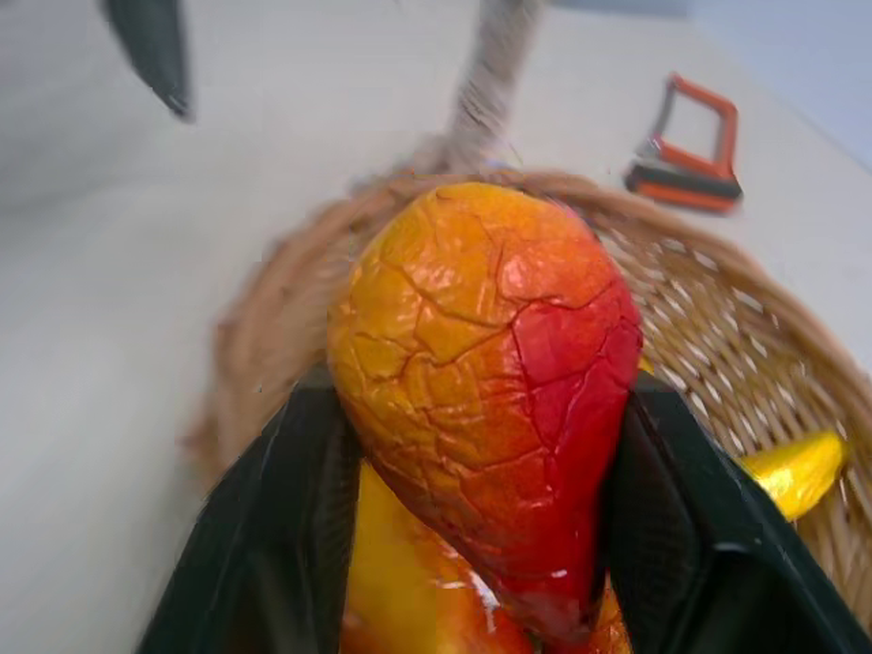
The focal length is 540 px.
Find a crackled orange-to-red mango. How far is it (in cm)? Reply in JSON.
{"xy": [485, 339], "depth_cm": 6.6}
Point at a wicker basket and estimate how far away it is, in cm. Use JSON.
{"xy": [767, 378], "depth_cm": 19.4}
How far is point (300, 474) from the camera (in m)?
0.063
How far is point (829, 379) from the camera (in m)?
0.177
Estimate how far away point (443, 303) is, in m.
0.069
